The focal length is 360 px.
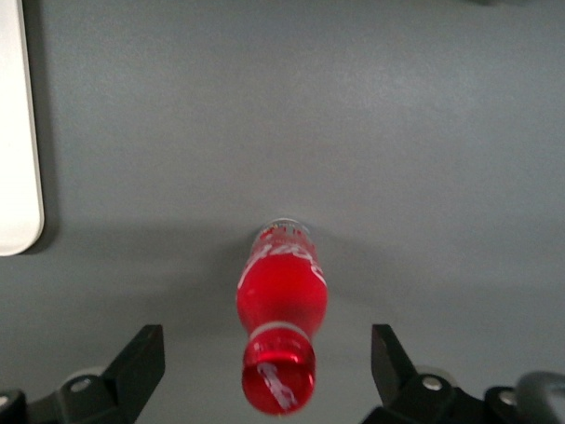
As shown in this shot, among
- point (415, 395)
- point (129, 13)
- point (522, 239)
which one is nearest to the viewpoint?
point (415, 395)

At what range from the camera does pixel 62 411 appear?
0.286 ft

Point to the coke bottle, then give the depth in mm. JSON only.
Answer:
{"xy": [280, 324], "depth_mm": 138}

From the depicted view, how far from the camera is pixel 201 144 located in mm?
292

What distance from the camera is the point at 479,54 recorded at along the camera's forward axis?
28.1 centimetres

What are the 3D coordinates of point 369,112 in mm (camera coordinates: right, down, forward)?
(70, -81, 288)

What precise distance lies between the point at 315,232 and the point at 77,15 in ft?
0.834

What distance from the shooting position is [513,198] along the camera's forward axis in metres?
0.300

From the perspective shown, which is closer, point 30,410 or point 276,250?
point 30,410

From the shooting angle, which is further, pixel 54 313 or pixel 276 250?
pixel 54 313

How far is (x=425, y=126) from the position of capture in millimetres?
290

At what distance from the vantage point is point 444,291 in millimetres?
312

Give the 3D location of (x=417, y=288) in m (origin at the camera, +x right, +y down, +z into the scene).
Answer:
(0.118, 0.067, 0.312)

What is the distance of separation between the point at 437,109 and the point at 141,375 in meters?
0.278

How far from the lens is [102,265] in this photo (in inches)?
12.13

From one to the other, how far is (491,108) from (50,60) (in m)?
0.356

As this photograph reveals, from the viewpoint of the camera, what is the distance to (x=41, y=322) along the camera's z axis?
31.6cm

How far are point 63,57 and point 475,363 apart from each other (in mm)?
437
